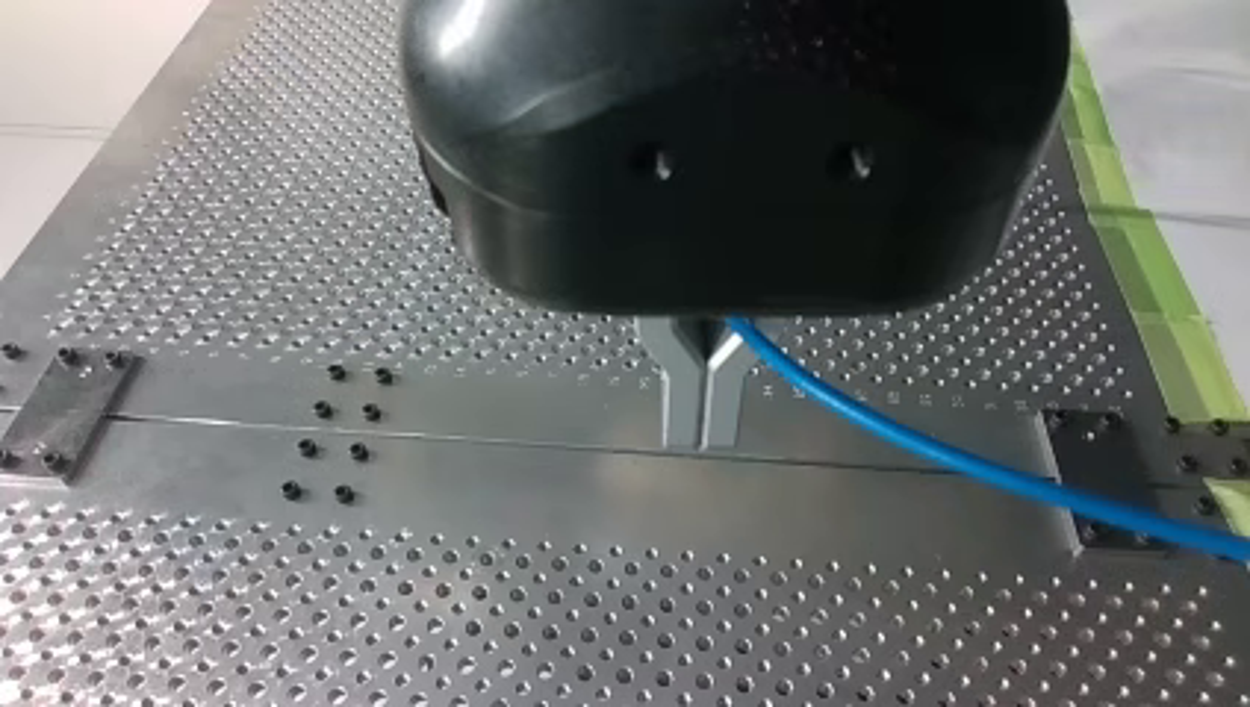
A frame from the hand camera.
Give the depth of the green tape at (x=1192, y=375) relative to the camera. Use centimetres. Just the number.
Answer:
59.1
